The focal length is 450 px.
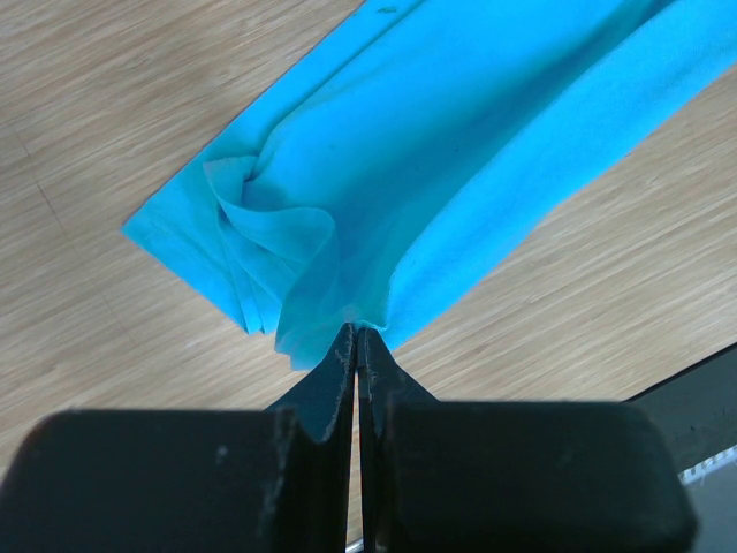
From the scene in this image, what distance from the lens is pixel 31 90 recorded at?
21.5 centimetres

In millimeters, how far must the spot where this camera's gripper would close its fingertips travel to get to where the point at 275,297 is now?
130

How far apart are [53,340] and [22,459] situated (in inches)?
10.91

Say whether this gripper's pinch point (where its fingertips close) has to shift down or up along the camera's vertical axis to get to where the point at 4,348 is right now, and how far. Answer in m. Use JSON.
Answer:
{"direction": "down", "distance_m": 0.021}

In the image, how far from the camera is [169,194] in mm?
242

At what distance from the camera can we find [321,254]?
246 mm

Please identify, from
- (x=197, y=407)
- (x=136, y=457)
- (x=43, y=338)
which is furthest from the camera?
(x=197, y=407)

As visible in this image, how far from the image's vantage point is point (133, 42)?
0.22m

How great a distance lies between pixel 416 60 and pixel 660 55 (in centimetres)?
13.7

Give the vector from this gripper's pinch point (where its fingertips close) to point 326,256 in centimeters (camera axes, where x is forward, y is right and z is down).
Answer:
(9.7, -2.0, -3.1)

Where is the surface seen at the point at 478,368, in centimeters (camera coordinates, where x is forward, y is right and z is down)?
(32.6, 7.9, 6.4)

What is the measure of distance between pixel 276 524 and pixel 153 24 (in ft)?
0.82

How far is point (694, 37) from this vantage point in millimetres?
252

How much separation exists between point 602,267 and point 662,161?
7.9 centimetres

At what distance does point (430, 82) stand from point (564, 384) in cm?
24.5

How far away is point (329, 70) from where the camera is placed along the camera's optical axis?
0.24 meters

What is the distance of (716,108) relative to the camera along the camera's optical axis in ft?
0.95

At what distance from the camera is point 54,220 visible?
0.24m

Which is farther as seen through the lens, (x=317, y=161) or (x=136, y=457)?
(x=317, y=161)

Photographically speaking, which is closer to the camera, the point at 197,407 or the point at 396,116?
the point at 396,116

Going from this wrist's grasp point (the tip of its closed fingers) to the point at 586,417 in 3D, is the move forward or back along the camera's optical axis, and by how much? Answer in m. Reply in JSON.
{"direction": "back", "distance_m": 0.115}

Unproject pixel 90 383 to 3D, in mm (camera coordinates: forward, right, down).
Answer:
(272, -170, 63)

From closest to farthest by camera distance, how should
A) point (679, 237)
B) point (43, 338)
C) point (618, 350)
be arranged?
point (43, 338) → point (679, 237) → point (618, 350)

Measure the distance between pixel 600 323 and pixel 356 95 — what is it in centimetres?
24.1

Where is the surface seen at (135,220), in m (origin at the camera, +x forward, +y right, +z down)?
(0.242, -0.126, -0.031)

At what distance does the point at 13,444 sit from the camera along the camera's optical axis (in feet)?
0.91

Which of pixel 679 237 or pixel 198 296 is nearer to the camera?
pixel 198 296
